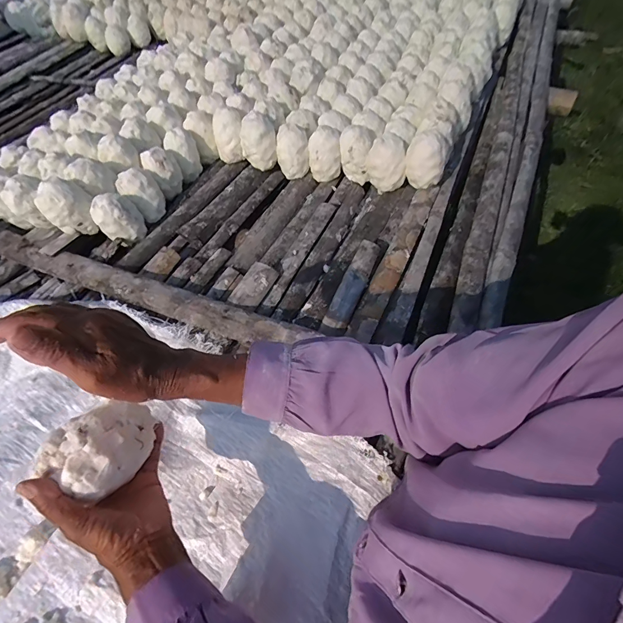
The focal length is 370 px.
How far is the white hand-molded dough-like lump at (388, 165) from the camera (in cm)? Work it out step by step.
Edges: (387, 131), (384, 192)
True size ~ 13.3 cm
Size in pixels = sqrt((387 - 384)**2 + (192 - 131)**2) = 61 px
Distance = focal length * true size / size in pixels = 370 * 13.3 / 61 = 80.7 cm
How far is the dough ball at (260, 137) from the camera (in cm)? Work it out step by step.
Edges: (257, 112), (259, 169)
True size ~ 13.3 cm
Size in pixels = sqrt((259 - 257)**2 + (169 - 112)**2) = 57 px
Distance = focal length * true size / size in pixels = 370 * 13.3 / 57 = 86.3 cm
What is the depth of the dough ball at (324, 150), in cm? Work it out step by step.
Edges: (323, 125), (325, 182)
True size ~ 13.1 cm
Size in pixels = sqrt((325 - 323)**2 + (182 - 125)**2) = 57 px
Distance = focal length * true size / size in pixels = 370 * 13.1 / 57 = 85.0 cm
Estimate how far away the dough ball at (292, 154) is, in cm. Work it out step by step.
Edges: (290, 123), (293, 179)
True size ~ 13.0 cm
Size in pixels = sqrt((293 - 290)**2 + (179 - 123)**2) = 56 px
Distance = focal length * true size / size in pixels = 370 * 13.0 / 56 = 85.9 cm
